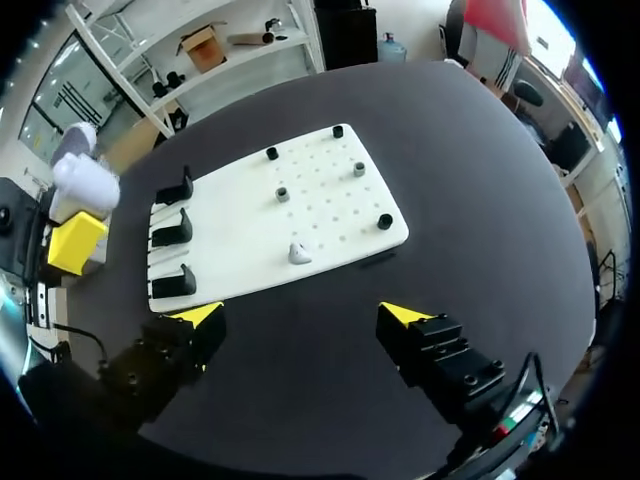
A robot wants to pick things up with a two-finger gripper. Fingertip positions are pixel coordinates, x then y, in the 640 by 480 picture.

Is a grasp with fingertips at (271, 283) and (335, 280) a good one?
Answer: No

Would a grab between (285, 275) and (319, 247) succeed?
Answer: Yes

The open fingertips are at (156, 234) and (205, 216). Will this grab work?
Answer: Yes

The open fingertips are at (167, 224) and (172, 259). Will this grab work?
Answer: Yes

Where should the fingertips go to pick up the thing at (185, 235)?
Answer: [[177, 222], [178, 253]]

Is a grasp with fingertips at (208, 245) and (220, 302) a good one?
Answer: No

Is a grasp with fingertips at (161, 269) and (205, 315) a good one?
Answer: No

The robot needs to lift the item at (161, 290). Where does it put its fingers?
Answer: [[179, 268], [182, 307]]

